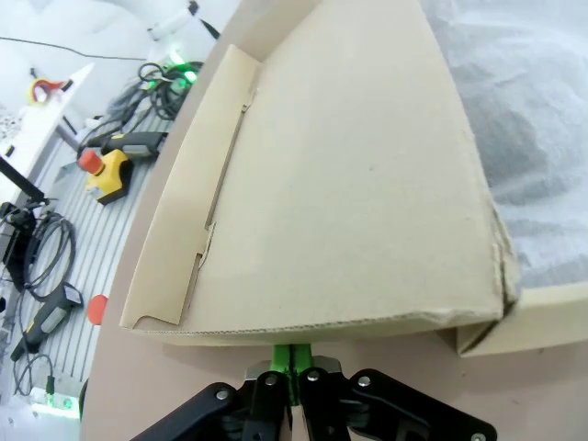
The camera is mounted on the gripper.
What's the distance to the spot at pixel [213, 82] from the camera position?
30.6 centimeters
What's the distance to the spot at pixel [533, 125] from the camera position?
13.1 centimeters
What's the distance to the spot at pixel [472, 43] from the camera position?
16.7 centimeters
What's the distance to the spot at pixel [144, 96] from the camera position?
63.6 centimeters
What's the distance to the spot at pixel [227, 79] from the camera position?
31.9 centimeters
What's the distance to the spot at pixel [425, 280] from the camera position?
8.8 centimeters
